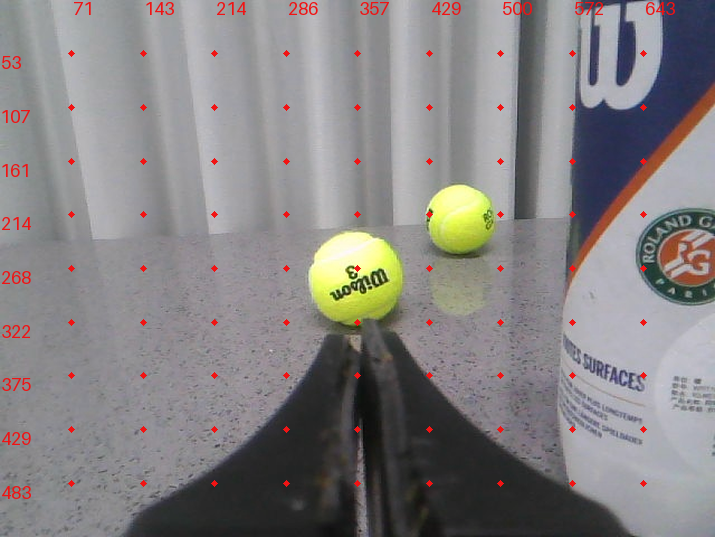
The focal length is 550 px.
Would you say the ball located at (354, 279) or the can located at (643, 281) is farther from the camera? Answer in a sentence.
Of the ball located at (354, 279) and the can located at (643, 281), the camera is farther from the ball.
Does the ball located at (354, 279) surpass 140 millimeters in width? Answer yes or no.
No.
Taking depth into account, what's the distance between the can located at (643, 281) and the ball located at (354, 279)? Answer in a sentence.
As the crow flies, the can located at (643, 281) to the ball located at (354, 279) is 214 millimeters.
